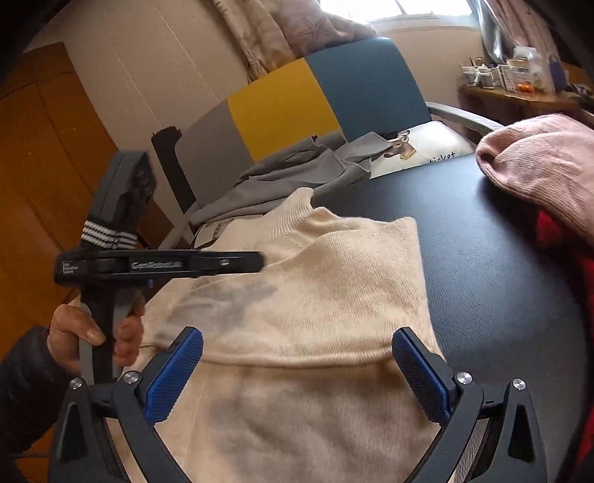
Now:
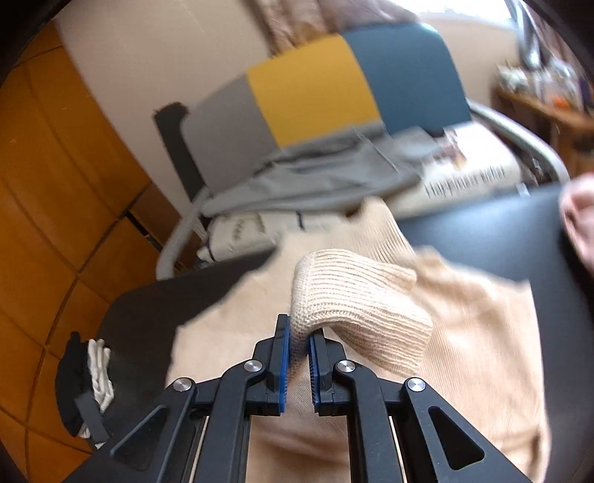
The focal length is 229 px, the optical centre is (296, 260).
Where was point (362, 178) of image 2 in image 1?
[318, 180]
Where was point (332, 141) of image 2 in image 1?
[293, 152]
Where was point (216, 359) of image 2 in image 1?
[167, 309]
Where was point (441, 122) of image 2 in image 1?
[402, 126]
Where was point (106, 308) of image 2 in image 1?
hidden
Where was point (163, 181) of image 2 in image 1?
[163, 199]
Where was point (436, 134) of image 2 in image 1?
[388, 133]
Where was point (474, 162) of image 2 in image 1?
[422, 152]
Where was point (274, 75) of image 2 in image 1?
[248, 100]
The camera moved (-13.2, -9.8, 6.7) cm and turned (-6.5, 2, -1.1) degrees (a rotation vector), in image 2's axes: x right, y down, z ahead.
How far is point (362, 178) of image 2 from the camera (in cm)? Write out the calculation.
Same point in image 1: (318, 180)
Lens distortion: too large to triangulate
Depth by eye ≈ 54.9 cm
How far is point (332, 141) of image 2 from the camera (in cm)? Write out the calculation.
Same point in image 1: (293, 152)
Lens distortion: too large to triangulate
Depth by eye ≈ 61.0 cm
